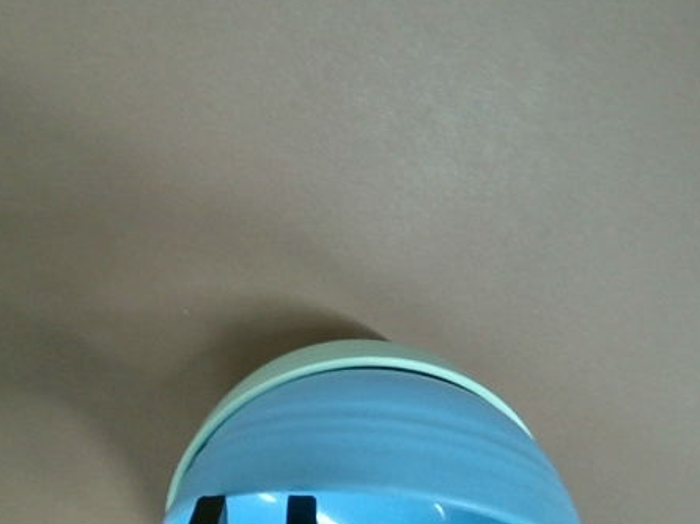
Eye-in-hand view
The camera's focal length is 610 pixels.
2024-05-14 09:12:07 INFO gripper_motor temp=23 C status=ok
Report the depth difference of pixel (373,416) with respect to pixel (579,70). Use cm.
-7.7 cm

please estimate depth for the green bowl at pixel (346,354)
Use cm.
20.2 cm

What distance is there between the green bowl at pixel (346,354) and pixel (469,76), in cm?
11.7 cm

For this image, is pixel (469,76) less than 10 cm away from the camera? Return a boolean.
False

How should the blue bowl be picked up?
grip its rim gently and lift straight up

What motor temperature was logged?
23 C

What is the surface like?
plain, brownish-grey and smooth

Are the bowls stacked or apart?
stacked together

